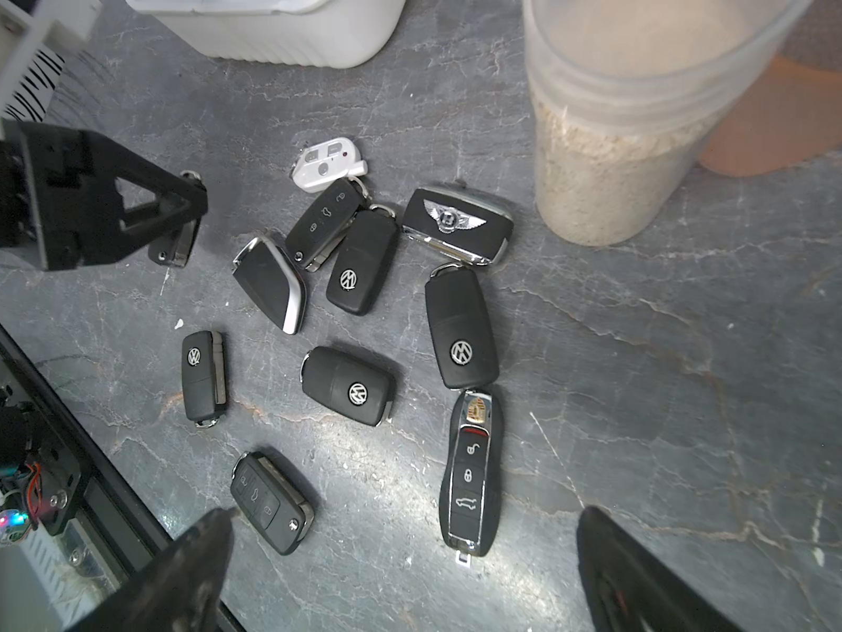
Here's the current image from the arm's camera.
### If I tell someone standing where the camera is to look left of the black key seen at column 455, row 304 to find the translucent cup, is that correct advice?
no

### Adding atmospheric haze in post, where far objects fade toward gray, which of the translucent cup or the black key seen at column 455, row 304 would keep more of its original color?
the translucent cup

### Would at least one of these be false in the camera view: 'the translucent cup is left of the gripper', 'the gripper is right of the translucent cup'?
yes

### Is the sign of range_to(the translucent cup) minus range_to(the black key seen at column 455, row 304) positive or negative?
negative

